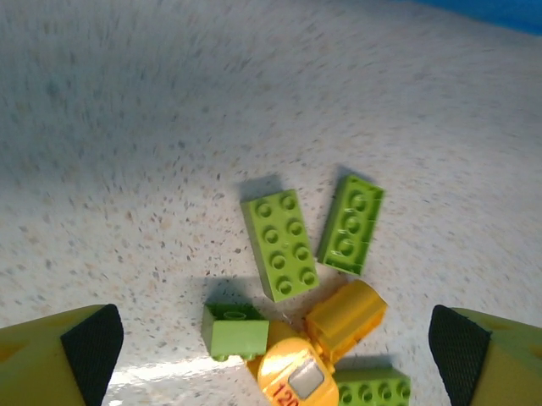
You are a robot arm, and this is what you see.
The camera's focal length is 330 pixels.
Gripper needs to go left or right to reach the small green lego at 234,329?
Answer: left
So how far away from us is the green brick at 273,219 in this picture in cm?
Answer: 19.9
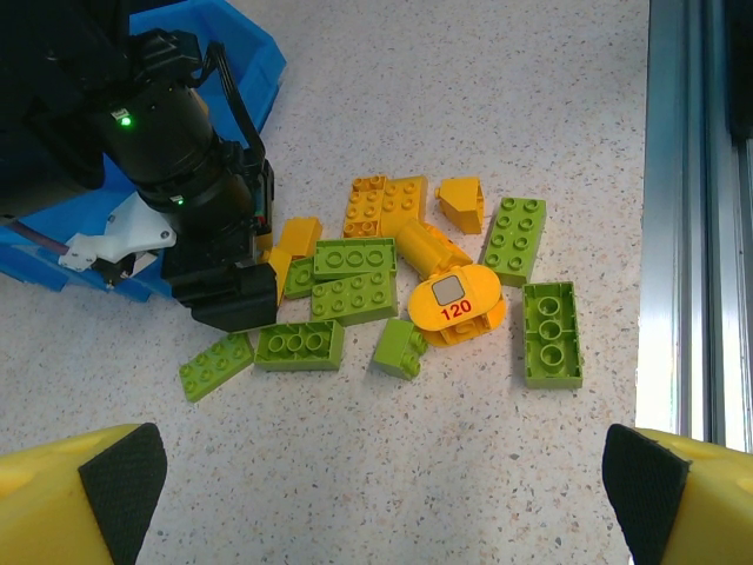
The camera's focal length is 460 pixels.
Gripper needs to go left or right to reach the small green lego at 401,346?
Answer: right
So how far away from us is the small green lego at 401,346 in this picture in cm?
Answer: 29.8
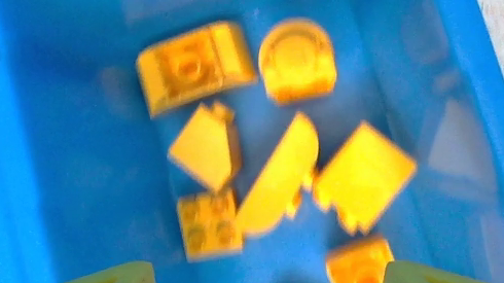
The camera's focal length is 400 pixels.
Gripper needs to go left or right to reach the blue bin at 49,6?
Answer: left
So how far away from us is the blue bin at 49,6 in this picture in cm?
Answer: 15.0
